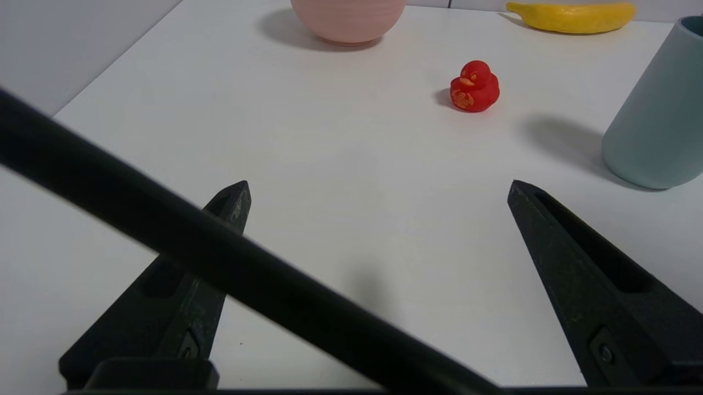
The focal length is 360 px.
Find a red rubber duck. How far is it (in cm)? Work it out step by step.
Position in the image: (474, 91)
Endpoints: (460, 72), (488, 107)
Size in pixels = √((488 - 460)² + (107 - 72)²) = 45 px
Physical size ≈ 4.1 cm
Depth = focal length · physical size / size in pixels = 360 · 4.1 / 45 = 32.8 cm
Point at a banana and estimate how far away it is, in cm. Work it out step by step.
Position in the image: (564, 18)
Endpoints: (521, 17), (631, 18)
Size in pixels = √((631 - 521)² + (18 - 17)²) = 110 px
Physical size ≈ 15.5 cm
Depth = focal length · physical size / size in pixels = 360 · 15.5 / 110 = 50.7 cm
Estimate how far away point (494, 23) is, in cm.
51.8
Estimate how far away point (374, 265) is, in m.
0.208
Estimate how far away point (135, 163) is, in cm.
26.2
